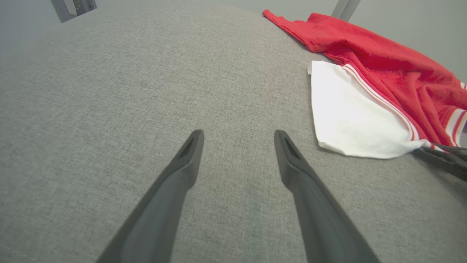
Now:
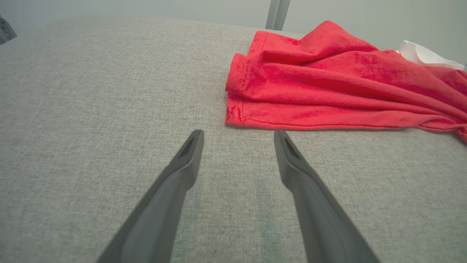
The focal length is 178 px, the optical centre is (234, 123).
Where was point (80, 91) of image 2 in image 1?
[188, 57]
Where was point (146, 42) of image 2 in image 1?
[234, 28]
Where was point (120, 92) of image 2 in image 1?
[220, 65]
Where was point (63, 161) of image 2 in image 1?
[183, 108]
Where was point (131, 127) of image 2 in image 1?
[233, 94]
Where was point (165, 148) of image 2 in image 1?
[261, 117]
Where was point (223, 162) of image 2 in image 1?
[307, 138]
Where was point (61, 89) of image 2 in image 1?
[172, 52]
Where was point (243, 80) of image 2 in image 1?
moved
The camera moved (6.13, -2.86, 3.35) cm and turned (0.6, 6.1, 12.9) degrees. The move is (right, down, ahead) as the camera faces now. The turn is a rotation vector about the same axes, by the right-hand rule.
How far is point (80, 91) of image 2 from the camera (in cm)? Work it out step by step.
Same point in image 1: (188, 57)
Lens distortion: too large to triangulate
Depth ≈ 17.2 cm
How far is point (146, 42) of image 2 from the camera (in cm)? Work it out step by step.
Same point in image 1: (234, 28)
Lens distortion: small
Without the rotation = (234, 28) rotated by (-0.6, -6.1, -12.9) degrees = (194, 34)
Parallax in x = 194 − 146 = 48 px
Pixels from centre = 194 − 234 = -40 px
Depth = (focal length × move right − pixels from centre × move ahead) / parallax = (178 × 6.13 − (-40) × 3.35) / 48 = (1091.14 − (-134)) / 48 = 1225.14 / 48 = 25.5 cm
